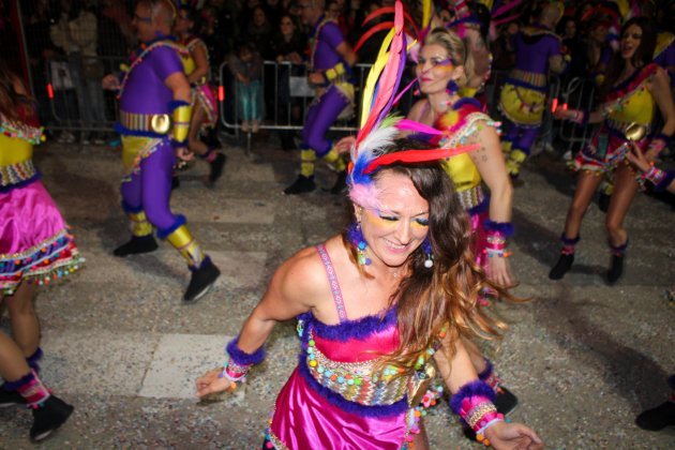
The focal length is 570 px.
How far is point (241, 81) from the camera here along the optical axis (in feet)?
25.7

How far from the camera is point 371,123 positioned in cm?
179

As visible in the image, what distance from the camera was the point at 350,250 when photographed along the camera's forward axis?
1.89 meters

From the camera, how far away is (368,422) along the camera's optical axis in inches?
75.8

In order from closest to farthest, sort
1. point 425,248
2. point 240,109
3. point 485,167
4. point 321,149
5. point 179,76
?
point 425,248 < point 485,167 < point 179,76 < point 321,149 < point 240,109

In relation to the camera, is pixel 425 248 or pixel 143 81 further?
pixel 143 81

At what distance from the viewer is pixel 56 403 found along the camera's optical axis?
9.77 feet

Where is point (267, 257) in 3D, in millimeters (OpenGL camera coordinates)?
(-625, -291, -5039)

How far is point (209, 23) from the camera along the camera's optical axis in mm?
8016

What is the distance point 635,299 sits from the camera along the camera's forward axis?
465 cm

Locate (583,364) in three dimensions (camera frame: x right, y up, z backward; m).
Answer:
(1.64, -0.94, -3.79)

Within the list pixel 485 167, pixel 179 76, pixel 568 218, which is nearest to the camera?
pixel 485 167

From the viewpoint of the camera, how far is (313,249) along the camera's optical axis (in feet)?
6.32

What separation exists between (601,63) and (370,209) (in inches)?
258

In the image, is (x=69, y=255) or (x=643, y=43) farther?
(x=643, y=43)

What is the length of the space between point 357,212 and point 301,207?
4282mm

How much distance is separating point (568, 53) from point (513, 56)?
2.46ft

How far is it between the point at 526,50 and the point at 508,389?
4.63 m

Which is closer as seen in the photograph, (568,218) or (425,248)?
(425,248)

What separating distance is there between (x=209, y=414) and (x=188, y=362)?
20.3 inches

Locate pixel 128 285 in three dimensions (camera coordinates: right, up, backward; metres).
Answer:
(-1.65, -0.48, -4.46)

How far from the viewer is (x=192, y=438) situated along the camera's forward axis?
3002mm

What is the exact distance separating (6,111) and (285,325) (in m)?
2.17
